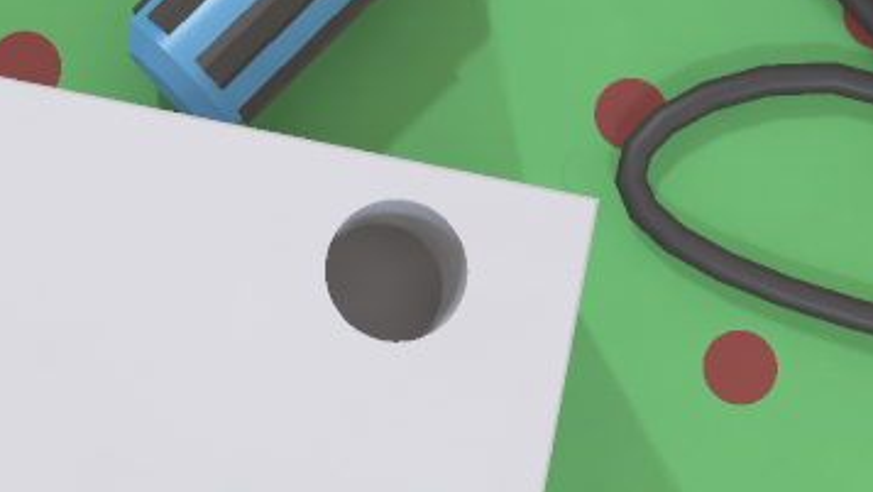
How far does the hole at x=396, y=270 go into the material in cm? About 3 cm.
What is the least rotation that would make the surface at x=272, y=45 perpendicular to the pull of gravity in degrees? About 53 degrees.
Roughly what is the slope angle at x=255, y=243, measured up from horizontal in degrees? About 0 degrees.
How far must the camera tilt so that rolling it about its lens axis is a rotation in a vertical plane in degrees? About 83 degrees.
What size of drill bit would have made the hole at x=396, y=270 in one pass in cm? About 2 cm.
